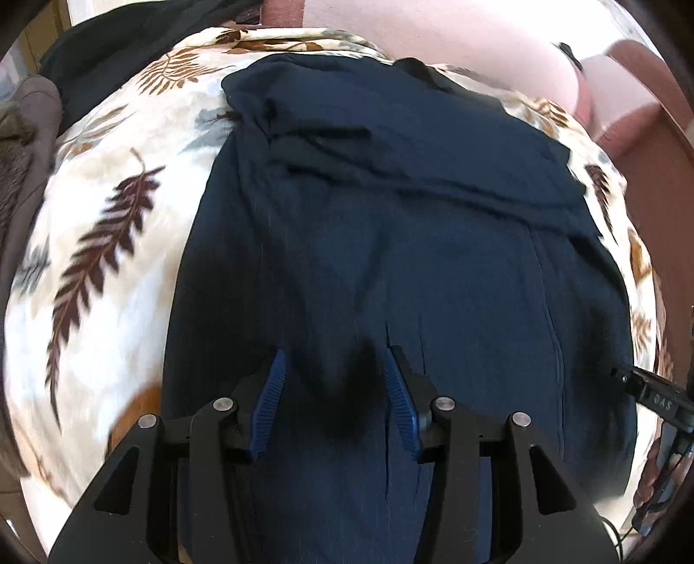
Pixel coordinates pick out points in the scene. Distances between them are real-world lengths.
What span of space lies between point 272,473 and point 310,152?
19.8 centimetres

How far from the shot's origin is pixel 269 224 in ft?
0.495

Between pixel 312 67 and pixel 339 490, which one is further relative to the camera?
pixel 312 67

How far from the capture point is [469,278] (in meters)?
0.165

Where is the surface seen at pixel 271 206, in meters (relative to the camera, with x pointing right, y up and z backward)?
(-0.038, 0.048, -0.155)

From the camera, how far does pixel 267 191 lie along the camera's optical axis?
0.512ft

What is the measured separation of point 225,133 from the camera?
0.632 feet

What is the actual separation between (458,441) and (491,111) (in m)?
0.350

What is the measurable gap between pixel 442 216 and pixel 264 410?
0.168 meters

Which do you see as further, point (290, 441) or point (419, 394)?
point (290, 441)

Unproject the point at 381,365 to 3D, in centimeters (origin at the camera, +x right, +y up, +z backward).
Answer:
(2.5, -4.2, -13.5)

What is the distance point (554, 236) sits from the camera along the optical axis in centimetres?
20.2

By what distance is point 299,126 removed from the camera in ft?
0.558

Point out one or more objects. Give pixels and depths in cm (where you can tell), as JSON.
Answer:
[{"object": "pink cushion", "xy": [564, 83]}, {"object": "black cloth", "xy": [113, 48]}, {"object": "leaf-patterned blanket", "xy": [113, 217], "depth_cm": 14.9}, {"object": "large navy blue garment", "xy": [391, 243], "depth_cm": 16.0}]

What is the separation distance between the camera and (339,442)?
117mm

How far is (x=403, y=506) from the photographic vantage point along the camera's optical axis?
107mm

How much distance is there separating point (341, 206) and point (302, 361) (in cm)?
9.5
